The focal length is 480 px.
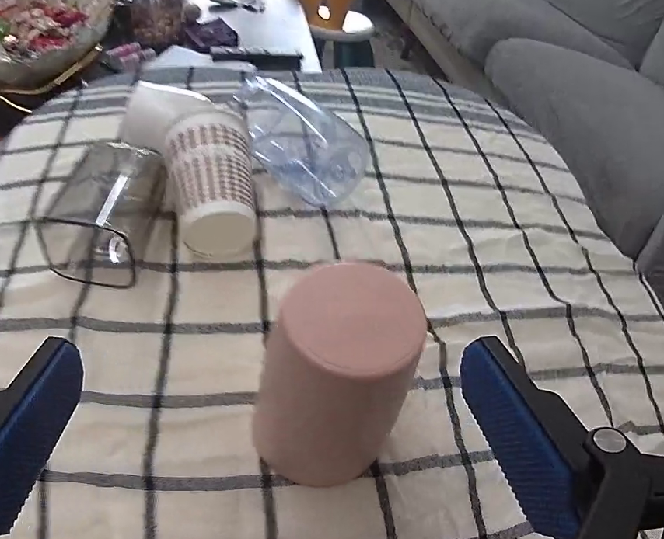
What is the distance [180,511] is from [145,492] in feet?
0.068

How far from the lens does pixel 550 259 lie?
0.381m

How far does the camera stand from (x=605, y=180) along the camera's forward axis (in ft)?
2.447

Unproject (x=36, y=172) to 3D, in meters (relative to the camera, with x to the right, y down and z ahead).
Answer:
(-0.257, -0.079, 0.352)

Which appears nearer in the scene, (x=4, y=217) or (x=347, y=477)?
(x=347, y=477)

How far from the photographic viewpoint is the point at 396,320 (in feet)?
0.604

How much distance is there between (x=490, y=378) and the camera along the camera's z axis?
4.10 inches

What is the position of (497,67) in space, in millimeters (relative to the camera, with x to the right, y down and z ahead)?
(429, -491, 1074)

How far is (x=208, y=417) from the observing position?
250 millimetres

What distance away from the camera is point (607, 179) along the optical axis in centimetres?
74.0

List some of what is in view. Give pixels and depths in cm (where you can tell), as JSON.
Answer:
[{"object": "clear plastic bottle", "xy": [304, 146]}, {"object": "snack bowl", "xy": [28, 22], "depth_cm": 55.2}, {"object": "pink cup", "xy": [340, 371], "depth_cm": 16.6}, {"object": "white cup", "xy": [152, 115], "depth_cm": 33.2}, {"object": "clear glass cup", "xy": [97, 210]}, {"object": "paper cup", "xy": [209, 169], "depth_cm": 30.5}]

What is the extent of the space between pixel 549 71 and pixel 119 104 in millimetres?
913

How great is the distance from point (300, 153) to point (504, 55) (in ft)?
3.066

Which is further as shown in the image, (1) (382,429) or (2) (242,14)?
(2) (242,14)

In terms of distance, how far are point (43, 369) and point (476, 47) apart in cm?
131.8

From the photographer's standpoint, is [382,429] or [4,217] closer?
[382,429]

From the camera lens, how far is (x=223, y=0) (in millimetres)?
959

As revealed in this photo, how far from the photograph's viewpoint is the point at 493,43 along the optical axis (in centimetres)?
113.1
